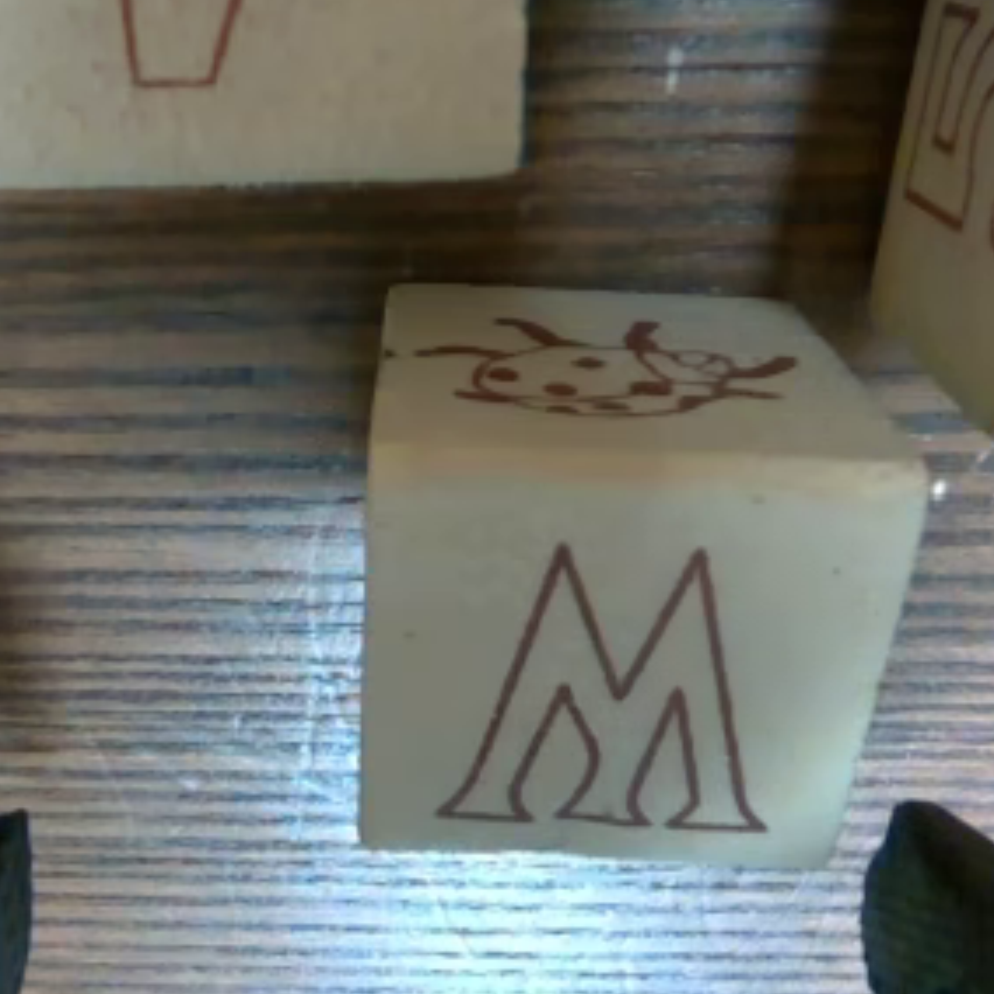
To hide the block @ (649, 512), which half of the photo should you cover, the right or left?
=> right
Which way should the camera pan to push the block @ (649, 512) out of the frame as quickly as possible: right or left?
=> left
